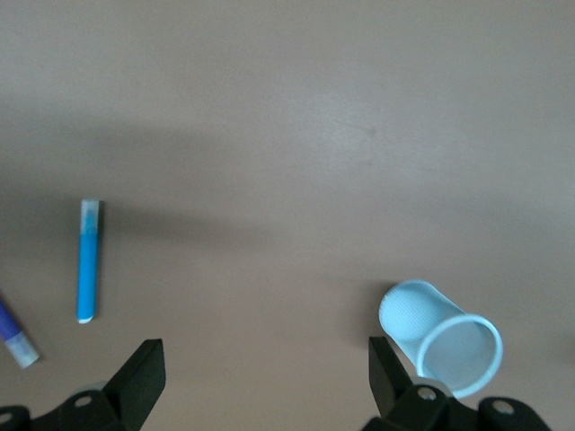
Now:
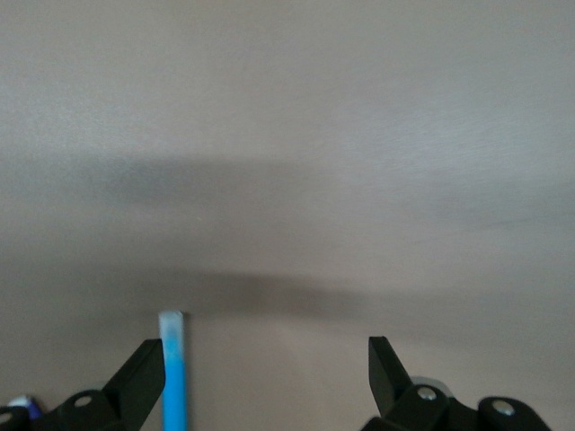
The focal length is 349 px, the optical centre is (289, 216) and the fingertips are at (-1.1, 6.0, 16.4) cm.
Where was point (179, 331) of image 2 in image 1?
[96, 212]
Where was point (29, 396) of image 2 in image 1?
out of view
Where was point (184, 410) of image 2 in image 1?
[95, 271]
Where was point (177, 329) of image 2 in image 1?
[95, 211]
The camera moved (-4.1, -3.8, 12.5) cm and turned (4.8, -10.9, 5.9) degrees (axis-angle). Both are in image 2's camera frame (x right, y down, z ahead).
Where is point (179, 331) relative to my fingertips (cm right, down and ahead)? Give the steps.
In image 1: (96, 212)
Lens distortion: small
Corrected for the turn = (96, 212) rotated by (-4.8, 10.9, -5.9) degrees = (177, 256)
Parallax in y = 256 − 331 = -75 px
Pixels from centre = 256 − 216 = 40 px
Depth = (focal length × move down − pixels from centre × move ahead) ÷ parallax = (349 × (-3.8) − 40 × 12.5) ÷ (-75) = (-1326.2 − 500) ÷ (-75) = -1826.2 ÷ (-75) = 24.3 cm
Right of the camera = (x − centre x) × depth ÷ focal length = (179 − 289) × 24.3 ÷ 349 = -7.7 cm
Down from the camera = (y − centre y) × depth ÷ focal length = (331 − 216) × 24.3 ÷ 349 = 8.0 cm
Offset = (right, down, depth) − fingertips = (-7.7, 8.0, 24.3) − (-1.1, 6.0, 16.4) = (-6.6, 2.0, 7.9) cm
Would the fingertips close on that exact spot? no
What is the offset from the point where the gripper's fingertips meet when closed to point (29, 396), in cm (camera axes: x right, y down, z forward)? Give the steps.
In image 1: out of view, so can't triangulate
Estimated depth ≈ 26.1 cm
Right of the camera ≈ -19.7 cm
Down from the camera ≈ 13.6 cm
Offset = (right, down, depth) − fingertips = (-19.7, 13.6, 26.1) − (-1.1, 6.0, 16.4) = (-18.6, 7.6, 9.7) cm
Would the fingertips close on that exact spot? no
